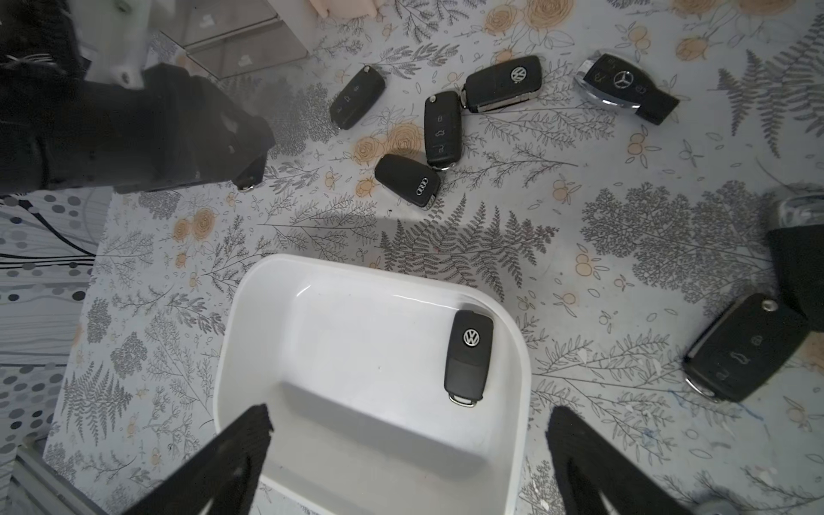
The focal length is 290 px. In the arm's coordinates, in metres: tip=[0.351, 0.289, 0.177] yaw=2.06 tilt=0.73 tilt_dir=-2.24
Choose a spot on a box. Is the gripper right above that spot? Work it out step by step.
Box: pixel (249, 312)
Where the gripper would land: (470, 363)
Gap right in the image ≈ -0.193 m
Gap up in the image ≈ 0.035 m
Image right, in the arm's axes = (cos(yaw), sin(yaw)) = (cos(2.06), sin(2.06)) = (-0.470, 0.883)
Image up, in the arm's axes = (-sin(yaw), cos(yaw)) = (-0.883, -0.470)
Move = gap right · image right + gap up · image up = -0.193 · (-0.470, 0.883) + 0.035 · (-0.883, -0.470) = (0.060, -0.187) m
Target = tip + move = (0.351, 0.289) + (0.060, -0.187) = (0.411, 0.102) m
Distance to move = √(0.060² + (-0.187)²) = 0.196 m
Lined up (within 0.02 m)? 0.196 ≥ 0.02, so no
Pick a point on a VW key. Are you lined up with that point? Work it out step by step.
VW key: pixel (468, 352)
Where the gripper would land: (470, 363)
Gap right in the image ≈ -0.001 m
Gap up in the image ≈ 0.007 m
Image right, in the arm's axes = (cos(yaw), sin(yaw)) = (cos(2.06), sin(2.06)) = (-0.470, 0.883)
Image up, in the arm's axes = (-sin(yaw), cos(yaw)) = (-0.883, -0.470)
Move = gap right · image right + gap up · image up = -0.001 · (-0.470, 0.883) + 0.007 · (-0.883, -0.470) = (-0.006, -0.004) m
Target = tip + move = (0.351, 0.289) + (-0.006, -0.004) = (0.345, 0.285) m
Distance to move = √((-0.006)² + (-0.004)²) = 0.007 m
Lined up (within 0.02 m)? 0.007 < 0.02, so yes
